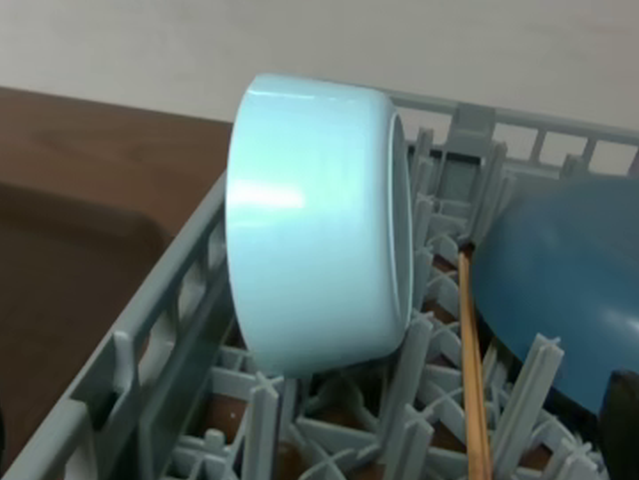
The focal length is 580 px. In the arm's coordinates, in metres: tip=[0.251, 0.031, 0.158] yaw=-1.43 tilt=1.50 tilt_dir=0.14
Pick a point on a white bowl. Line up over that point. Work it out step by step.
White bowl: at (323, 226)
Going straight down, the gripper lands: below the picture
Gap right in the picture ≈ 0.006 m
Gap up in the picture ≈ 0.085 m
Picture right, in the arm's axes = (cos(yaw), sin(yaw)) = (cos(-1.43), sin(-1.43)) = (0.140, -0.990)
Picture up, in the arm's axes = (-sin(yaw), cos(yaw)) = (0.990, 0.140)
Move = gap right × picture right + gap up × picture up = 0.006 × (0.140, -0.990) + 0.085 × (0.990, 0.140) = (0.085, 0.006) m
New position = tip + move = (0.251, 0.031) + (0.085, 0.006) = (0.336, 0.037) m
Distance to move = √(0.085² + 0.006²) = 0.085 m
Lined up already (within 0.02 m)? 0.085 ≥ 0.02, so no
